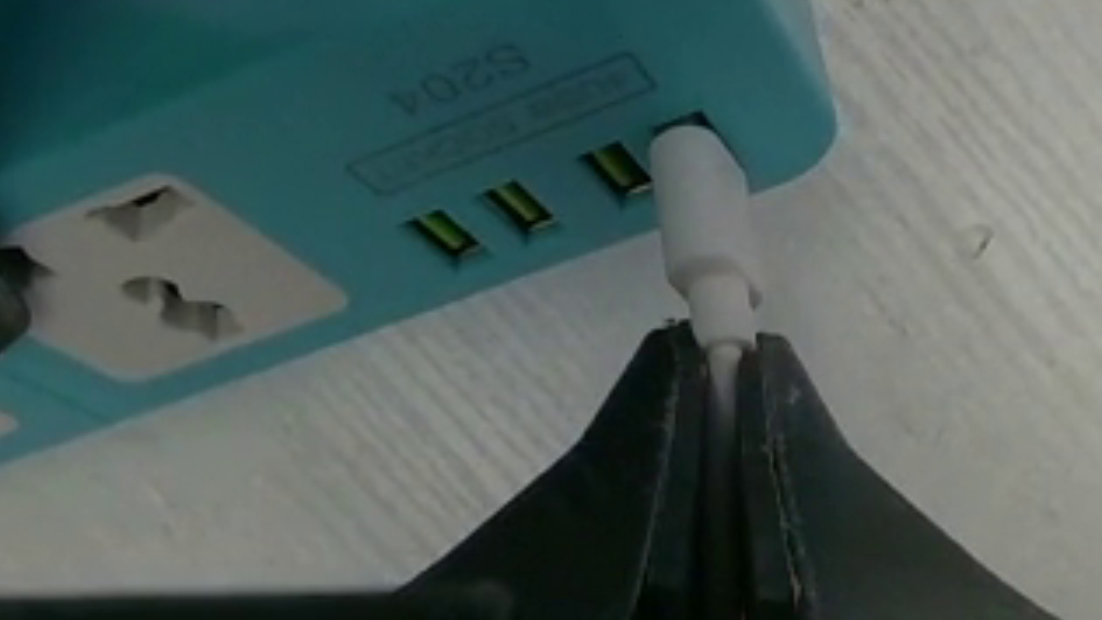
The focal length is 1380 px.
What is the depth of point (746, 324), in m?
0.14
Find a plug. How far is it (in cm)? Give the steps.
Location: (708, 222)
Edges: (690, 122), (725, 344)
Size in the image = sqrt((725 - 690)^2 + (344 - 122)^2) = 225 px
Physical size ≈ 2.4 cm
Depth = focal length * physical size / size in the image = 1380 * 2.4 / 225 = 14.7 cm
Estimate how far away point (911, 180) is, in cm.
20.1
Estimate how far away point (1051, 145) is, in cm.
20.1
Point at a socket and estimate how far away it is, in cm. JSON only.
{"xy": [425, 8], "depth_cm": 12.3}
